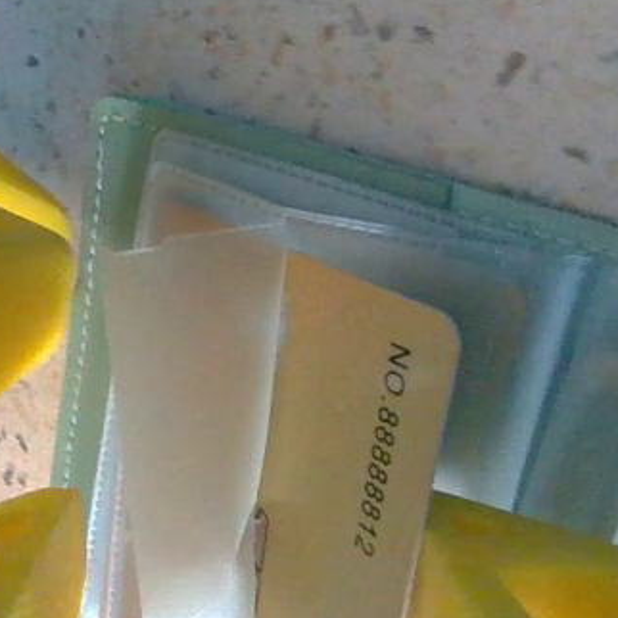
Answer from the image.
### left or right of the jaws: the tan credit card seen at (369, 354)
Right.

